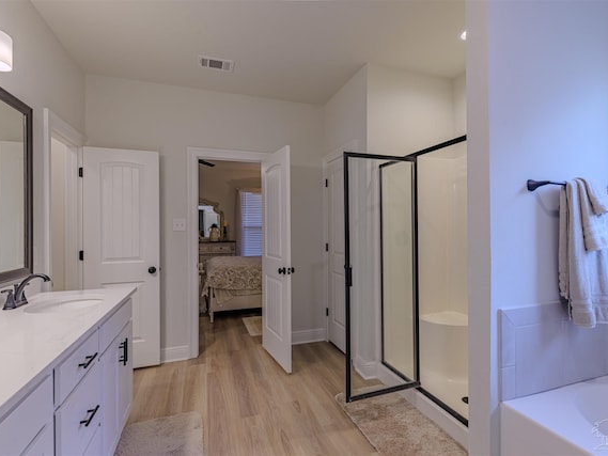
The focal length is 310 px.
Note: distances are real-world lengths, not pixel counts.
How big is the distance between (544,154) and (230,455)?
223 centimetres

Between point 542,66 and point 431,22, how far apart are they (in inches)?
44.2

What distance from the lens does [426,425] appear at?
204cm

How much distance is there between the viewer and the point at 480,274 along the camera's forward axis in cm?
130

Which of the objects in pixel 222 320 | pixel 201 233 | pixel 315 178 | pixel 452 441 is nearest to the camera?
pixel 452 441

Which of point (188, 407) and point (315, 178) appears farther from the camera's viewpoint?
point (315, 178)

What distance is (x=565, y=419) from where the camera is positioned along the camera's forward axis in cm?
116

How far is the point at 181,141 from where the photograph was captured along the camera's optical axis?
3.22 m

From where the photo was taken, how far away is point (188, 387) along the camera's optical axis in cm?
259

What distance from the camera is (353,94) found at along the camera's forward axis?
2.98 meters

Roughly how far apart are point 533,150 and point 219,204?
6521mm

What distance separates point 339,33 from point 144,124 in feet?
6.68

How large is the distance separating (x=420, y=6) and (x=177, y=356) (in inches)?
140

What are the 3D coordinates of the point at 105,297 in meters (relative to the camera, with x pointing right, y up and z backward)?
(-1.14, -0.40, -1.82)

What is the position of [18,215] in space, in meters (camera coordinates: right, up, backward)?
(-1.66, 0.08, -1.86)

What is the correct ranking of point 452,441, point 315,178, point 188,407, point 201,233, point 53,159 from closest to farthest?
point 452,441
point 188,407
point 53,159
point 315,178
point 201,233

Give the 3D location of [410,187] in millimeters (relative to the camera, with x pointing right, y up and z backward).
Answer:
(873, 332, -2536)

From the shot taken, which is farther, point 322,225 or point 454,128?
point 322,225

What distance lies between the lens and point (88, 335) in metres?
1.27

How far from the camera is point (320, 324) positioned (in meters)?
3.65

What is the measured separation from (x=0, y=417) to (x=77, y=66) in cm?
304

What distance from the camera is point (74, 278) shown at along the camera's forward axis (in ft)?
9.11

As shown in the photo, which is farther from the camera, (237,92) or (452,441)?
(237,92)
